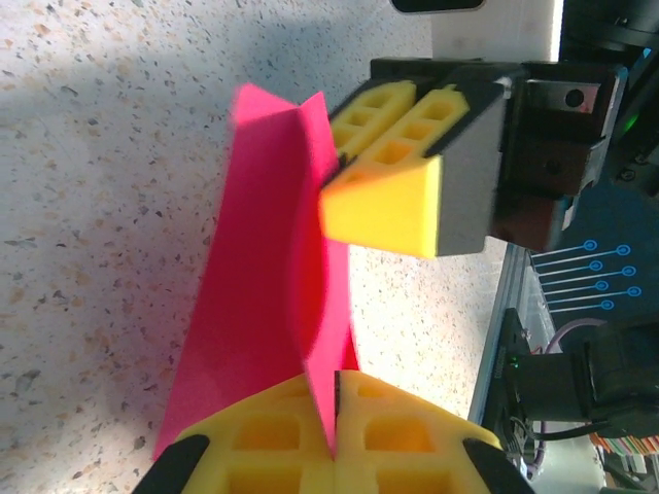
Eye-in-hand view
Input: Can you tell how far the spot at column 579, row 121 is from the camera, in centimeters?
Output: 13.8 centimeters
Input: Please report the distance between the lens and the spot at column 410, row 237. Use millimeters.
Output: 124 millimeters
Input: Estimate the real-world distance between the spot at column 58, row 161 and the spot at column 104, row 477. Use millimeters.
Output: 91 millimeters
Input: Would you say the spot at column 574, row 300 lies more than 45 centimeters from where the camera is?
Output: Yes
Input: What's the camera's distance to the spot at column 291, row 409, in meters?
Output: 0.071 meters
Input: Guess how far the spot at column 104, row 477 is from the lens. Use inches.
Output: 4.3 inches
